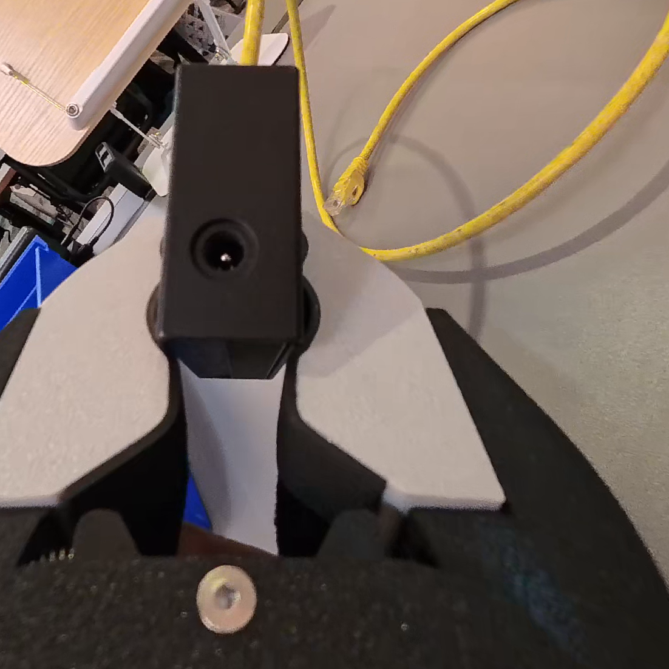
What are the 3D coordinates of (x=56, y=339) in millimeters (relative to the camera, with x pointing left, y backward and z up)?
(49, -79, -1)

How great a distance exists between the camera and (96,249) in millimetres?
576

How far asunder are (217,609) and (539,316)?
0.570 ft

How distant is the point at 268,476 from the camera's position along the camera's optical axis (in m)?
0.246

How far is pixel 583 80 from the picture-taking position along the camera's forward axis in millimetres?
233

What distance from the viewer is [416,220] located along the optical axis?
0.259 m

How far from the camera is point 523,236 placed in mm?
218

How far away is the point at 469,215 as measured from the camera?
0.240 meters

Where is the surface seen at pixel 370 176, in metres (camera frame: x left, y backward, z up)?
(-0.019, -0.297, 0.100)

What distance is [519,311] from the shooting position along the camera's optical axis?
207 mm

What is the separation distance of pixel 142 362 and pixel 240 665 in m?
0.045

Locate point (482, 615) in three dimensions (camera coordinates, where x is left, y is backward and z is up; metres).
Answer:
(-0.013, -0.057, -0.026)

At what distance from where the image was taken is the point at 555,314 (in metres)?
0.198

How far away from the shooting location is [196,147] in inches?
3.12
